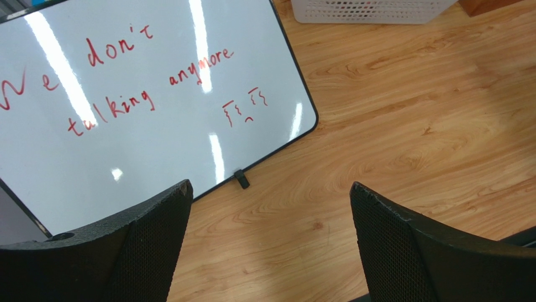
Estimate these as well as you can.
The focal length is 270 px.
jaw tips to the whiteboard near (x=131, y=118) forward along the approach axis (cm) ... 18.4
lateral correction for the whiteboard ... left
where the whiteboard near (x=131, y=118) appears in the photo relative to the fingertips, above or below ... above
